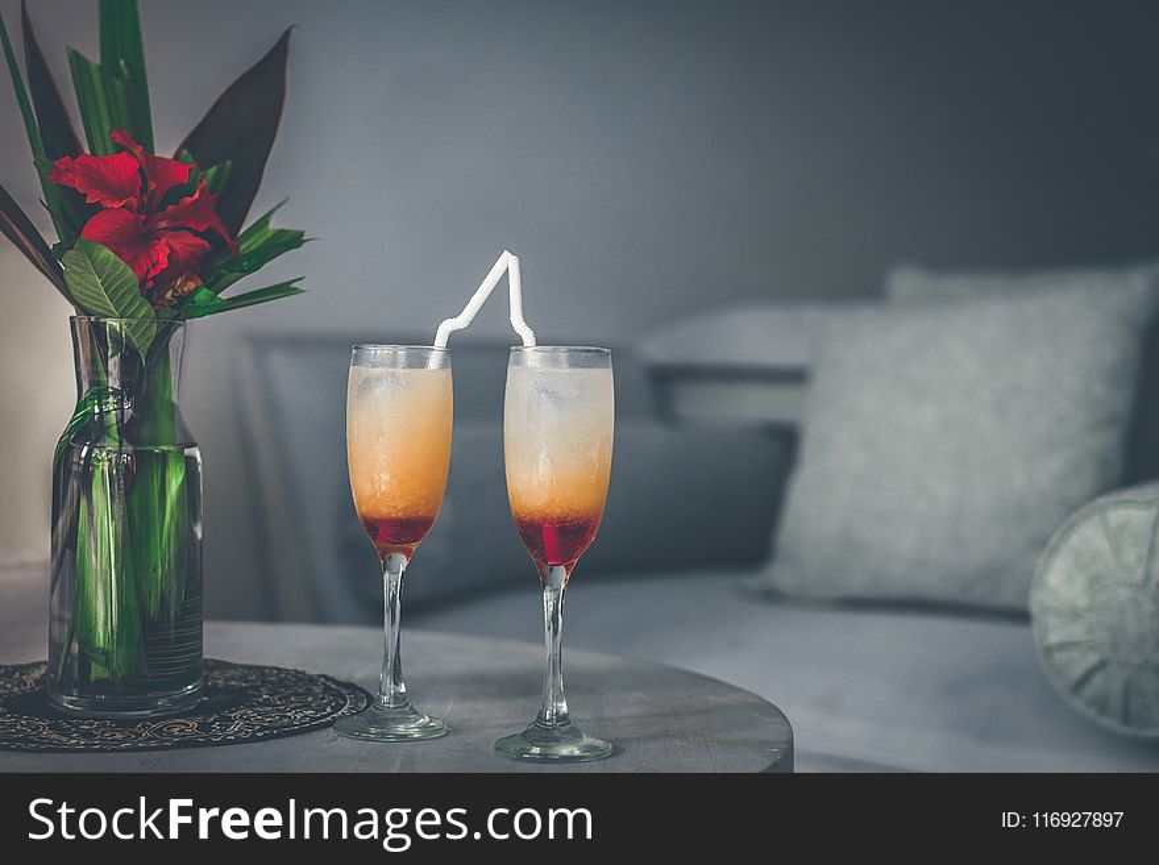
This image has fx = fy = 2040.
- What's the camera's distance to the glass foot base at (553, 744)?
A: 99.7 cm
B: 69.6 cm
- A: 99.7 cm
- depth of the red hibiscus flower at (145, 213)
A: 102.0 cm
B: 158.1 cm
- A: 102.0 cm
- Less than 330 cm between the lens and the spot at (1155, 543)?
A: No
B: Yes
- B: Yes
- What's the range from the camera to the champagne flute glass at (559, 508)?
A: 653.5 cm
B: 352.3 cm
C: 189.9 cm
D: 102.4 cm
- D: 102.4 cm
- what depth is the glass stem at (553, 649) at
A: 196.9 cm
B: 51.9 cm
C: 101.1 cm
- C: 101.1 cm
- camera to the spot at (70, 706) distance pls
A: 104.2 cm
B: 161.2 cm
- A: 104.2 cm
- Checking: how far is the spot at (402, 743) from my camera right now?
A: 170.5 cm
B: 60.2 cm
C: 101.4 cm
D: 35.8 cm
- C: 101.4 cm
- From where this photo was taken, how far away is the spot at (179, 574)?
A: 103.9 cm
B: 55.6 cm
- A: 103.9 cm
